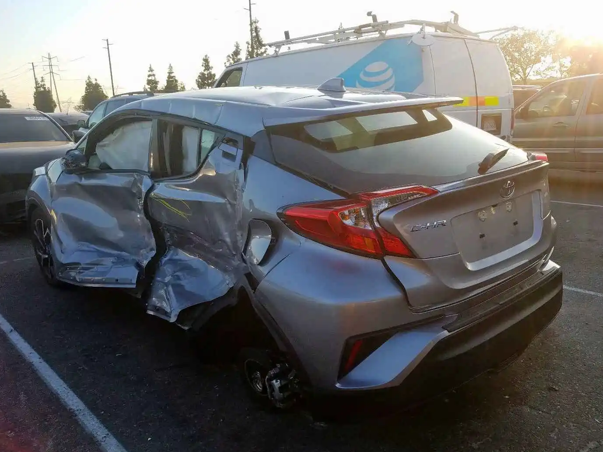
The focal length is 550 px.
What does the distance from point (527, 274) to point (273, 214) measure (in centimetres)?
134

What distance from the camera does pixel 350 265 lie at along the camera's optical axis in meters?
2.25

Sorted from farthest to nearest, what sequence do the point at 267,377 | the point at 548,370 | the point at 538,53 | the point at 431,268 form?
1. the point at 538,53
2. the point at 548,370
3. the point at 267,377
4. the point at 431,268

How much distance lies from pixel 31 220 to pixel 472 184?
14.4 ft

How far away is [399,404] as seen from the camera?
2290 millimetres

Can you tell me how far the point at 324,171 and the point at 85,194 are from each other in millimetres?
2564

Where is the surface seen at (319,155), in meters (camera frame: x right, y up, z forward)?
(0.08, 0.32, 2.57)

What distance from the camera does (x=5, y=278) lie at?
5448 mm

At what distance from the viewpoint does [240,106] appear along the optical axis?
2943mm

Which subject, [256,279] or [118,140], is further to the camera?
[118,140]

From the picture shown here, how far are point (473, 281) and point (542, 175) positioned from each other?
88 centimetres

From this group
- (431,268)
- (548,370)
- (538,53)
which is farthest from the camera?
(538,53)

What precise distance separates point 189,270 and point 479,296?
5.27 feet

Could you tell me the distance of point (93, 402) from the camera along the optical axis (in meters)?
3.15

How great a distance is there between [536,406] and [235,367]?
1746 mm

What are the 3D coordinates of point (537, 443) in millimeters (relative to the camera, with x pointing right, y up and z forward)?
(1115, -1030, 2588)

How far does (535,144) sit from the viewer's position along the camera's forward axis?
9.76 meters

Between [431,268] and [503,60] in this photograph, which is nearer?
[431,268]

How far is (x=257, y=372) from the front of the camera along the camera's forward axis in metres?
2.86

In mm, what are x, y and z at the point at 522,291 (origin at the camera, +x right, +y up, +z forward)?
(1082, -320, 2698)

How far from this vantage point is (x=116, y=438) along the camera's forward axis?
9.21 ft

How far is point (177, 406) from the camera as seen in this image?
3080 millimetres

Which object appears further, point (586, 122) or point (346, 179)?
point (586, 122)
